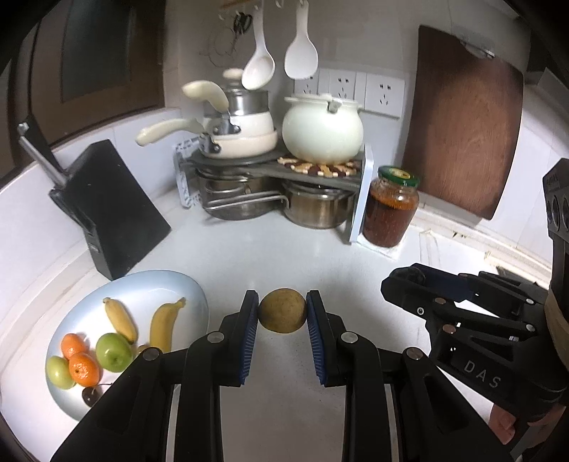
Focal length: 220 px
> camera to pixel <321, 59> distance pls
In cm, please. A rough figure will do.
36 cm
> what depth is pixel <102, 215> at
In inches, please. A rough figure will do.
10 in
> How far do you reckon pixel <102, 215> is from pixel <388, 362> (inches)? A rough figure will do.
15 in
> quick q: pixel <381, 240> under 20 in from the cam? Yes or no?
Yes
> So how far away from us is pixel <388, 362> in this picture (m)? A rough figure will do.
0.07 m
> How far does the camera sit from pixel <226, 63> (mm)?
371 mm
